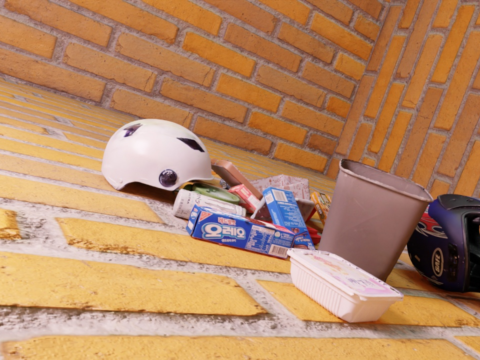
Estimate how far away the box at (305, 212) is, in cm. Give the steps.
Edges: (254, 211), (320, 238)
Real span ≈ 17.2 cm
Span in pixels = √((320 − 254)² + (238 − 211)²) = 71 px
Focal length ≈ 460 px
Distance = focal length × real span ÷ span in pixels = 460 × 17.2 ÷ 71 = 111.4 cm
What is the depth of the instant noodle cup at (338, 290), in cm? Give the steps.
Edges: (287, 251), (387, 309)
Real span ≈ 19.2 cm
Span in pixels = √((387 − 287)² + (309 − 251)²) = 116 px
Distance = focal length × real span ÷ span in pixels = 460 × 19.2 ÷ 116 = 76.1 cm
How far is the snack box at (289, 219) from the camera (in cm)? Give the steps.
Edges: (274, 187), (298, 248)
Real span ≈ 14.3 cm
Span in pixels = √((298 − 274)² + (248 − 187)²) = 66 px
Distance = focal length × real span ÷ span in pixels = 460 × 14.3 ÷ 66 = 99.7 cm
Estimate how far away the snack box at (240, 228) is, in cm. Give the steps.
Edges: (188, 220), (292, 246)
Real span ≈ 20.9 cm
Span in pixels = √((292 − 188)² + (246 − 220)²) = 107 px
Distance = focal length × real span ÷ span in pixels = 460 × 20.9 ÷ 107 = 89.9 cm
